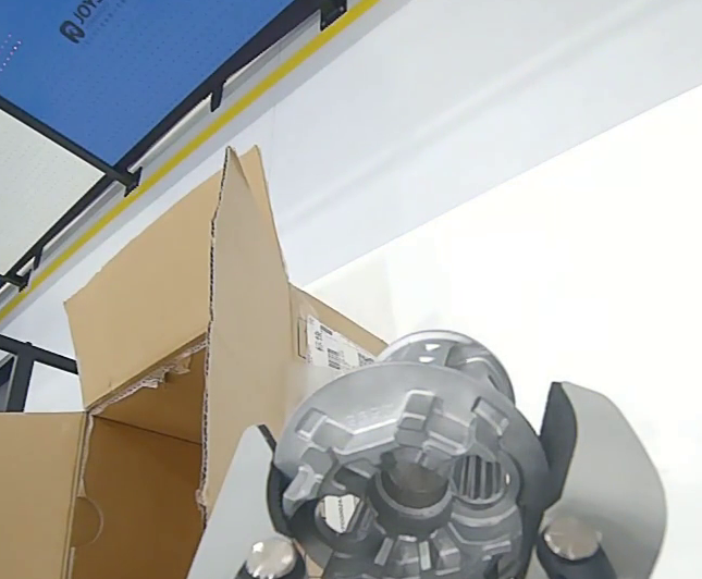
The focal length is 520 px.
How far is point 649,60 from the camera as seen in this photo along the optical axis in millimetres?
1284

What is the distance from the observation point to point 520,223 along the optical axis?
484 millimetres

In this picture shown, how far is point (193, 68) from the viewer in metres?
2.70

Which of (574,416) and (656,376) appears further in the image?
(656,376)

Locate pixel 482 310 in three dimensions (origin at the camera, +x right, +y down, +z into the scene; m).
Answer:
(0.116, 0.024, 0.471)

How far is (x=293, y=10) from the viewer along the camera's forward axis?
8.106ft

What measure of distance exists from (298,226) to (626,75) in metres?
1.15

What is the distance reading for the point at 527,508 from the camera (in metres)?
0.09

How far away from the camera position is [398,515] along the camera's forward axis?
0.10m

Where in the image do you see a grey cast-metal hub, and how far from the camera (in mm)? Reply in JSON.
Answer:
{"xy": [397, 432], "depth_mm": 99}

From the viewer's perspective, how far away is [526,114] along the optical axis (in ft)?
4.85

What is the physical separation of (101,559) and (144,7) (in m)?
2.48

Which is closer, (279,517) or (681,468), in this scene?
(279,517)

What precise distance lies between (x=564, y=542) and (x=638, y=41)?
5.168 feet

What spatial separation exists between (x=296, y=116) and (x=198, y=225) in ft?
6.43

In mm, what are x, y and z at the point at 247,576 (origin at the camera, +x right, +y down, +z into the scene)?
(-18, 47, 81)

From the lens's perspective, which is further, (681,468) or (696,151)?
(696,151)

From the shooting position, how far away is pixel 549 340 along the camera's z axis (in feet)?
1.35
